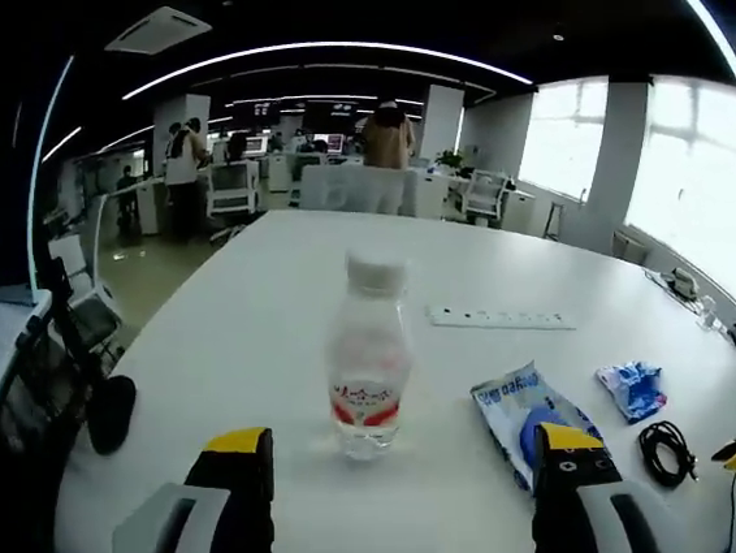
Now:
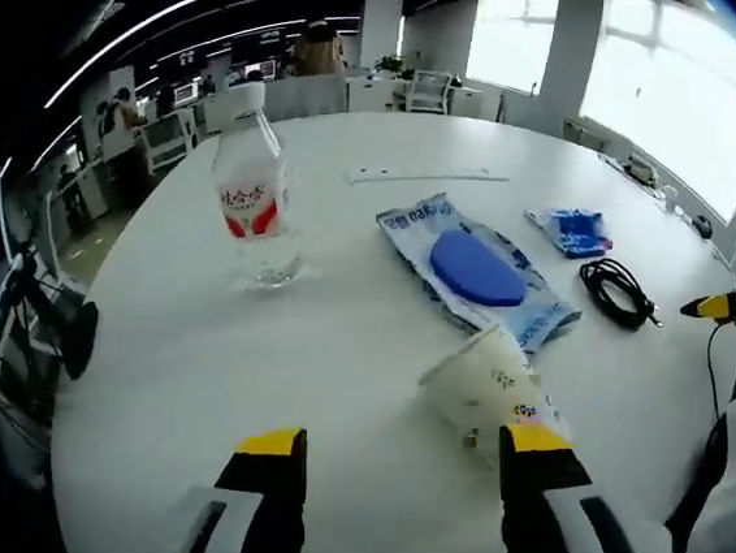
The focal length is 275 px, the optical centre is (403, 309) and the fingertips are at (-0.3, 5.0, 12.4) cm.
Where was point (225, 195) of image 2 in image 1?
[341, 388]
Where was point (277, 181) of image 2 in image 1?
[405, 385]
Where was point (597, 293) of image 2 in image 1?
[651, 460]
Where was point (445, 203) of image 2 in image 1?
[533, 374]
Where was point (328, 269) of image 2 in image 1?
[419, 443]
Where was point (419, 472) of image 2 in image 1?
out of view
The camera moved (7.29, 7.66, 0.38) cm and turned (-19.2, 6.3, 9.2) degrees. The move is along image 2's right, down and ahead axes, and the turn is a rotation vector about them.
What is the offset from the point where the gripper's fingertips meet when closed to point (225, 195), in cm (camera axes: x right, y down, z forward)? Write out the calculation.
In image 1: (341, 388)
Lens distortion: too large to triangulate
Depth ≈ 15.0 cm
Right of the camera ≈ -12.4 cm
Down from the camera ≈ -7.9 cm
From the fingertips = (right, down, depth) - fingertips = (-12.4, -7.9, 15.0) - (-0.3, 5.0, 12.4) = (-12.1, -12.9, 2.6) cm
Is that point where the fingertips would close? no
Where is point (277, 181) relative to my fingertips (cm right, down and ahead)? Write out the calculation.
In image 1: (405, 385)
Lens distortion: too large to triangulate
Depth ≈ 16.3 cm
Right of the camera ≈ -8.8 cm
Down from the camera ≈ -8.9 cm
From the fingertips = (right, down, depth) - fingertips = (-8.8, -8.9, 16.3) - (-0.3, 5.0, 12.4) = (-8.5, -13.9, 3.9) cm
Is that point where the fingertips would close? no
